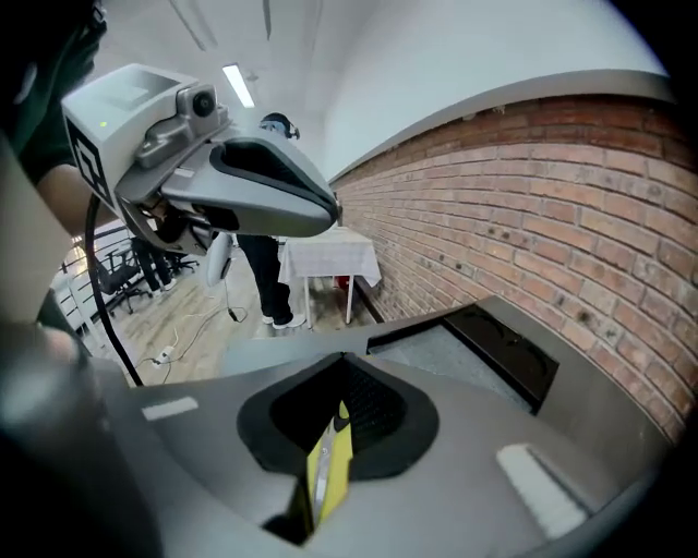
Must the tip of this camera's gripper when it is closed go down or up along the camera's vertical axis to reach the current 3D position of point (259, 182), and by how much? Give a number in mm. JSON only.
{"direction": "up", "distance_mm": 107}

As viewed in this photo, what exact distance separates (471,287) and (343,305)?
1.371 m

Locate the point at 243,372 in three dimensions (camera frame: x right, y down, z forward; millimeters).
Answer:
(-175, 166, 232)

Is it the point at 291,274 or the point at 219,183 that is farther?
the point at 291,274

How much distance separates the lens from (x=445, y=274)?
765 millimetres

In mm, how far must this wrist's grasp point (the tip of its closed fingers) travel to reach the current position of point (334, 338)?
232

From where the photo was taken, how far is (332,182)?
10.264 ft

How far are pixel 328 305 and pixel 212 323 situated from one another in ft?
4.086

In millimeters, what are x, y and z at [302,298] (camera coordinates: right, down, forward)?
(-517, 271, 1922)

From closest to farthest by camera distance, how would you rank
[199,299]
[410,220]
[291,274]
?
[410,220]
[291,274]
[199,299]

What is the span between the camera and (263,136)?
0.091 metres

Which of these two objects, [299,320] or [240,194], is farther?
[299,320]

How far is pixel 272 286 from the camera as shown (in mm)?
1282

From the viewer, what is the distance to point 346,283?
87.09 inches

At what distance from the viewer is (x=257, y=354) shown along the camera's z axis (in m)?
0.270

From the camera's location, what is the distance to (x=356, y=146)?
1.434 m

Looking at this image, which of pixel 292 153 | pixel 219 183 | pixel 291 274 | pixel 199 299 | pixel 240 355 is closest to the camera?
pixel 219 183

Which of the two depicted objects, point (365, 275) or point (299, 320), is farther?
point (299, 320)

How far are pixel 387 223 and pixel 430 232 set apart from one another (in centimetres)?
51.3

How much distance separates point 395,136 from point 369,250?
2.639 feet

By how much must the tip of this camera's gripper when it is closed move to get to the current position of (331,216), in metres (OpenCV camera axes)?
(-0.003, -0.091, -0.004)

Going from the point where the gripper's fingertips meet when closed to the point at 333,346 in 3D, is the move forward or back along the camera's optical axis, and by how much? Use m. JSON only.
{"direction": "forward", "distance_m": 0.200}

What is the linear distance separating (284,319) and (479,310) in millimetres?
1440

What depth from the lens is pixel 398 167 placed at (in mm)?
1052

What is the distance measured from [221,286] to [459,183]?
9.187 feet

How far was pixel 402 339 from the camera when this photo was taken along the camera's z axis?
24.2 centimetres

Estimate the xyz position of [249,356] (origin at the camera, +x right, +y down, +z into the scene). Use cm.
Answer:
(-17.9, 15.1, 26.2)
